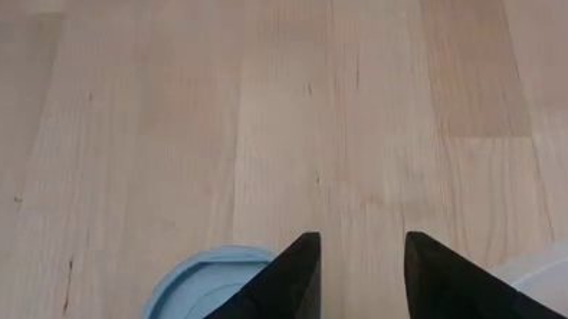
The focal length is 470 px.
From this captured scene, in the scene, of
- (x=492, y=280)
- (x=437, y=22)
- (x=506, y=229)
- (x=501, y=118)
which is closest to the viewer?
(x=492, y=280)

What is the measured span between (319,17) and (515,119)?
4.45 inches

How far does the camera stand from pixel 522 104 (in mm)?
225

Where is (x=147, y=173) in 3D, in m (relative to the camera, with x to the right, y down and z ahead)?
(-0.061, 0.006, 0.215)

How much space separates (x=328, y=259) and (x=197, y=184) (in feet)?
0.220

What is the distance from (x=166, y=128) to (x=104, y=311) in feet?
0.276

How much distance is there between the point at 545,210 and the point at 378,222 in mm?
77

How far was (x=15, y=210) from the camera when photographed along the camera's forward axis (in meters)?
0.209

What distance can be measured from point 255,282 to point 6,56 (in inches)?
8.77

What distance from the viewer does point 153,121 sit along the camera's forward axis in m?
0.225

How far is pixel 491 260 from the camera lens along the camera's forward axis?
194 mm

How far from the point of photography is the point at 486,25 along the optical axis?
0.245 metres

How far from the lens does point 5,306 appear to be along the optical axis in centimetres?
19.3

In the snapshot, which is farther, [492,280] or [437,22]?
[437,22]

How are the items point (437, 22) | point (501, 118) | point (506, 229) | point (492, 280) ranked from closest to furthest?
point (492, 280) < point (506, 229) < point (501, 118) < point (437, 22)

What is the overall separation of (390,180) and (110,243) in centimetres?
12.5

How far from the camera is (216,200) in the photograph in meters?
0.209

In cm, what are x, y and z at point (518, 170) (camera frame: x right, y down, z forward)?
(11.0, 0.5, 21.1)

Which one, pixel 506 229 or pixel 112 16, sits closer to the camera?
pixel 506 229

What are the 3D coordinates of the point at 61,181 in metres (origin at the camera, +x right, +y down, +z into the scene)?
(-0.099, 0.010, 0.214)

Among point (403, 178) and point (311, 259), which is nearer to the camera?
point (311, 259)

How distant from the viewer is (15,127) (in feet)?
0.741

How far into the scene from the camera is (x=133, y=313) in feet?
0.624
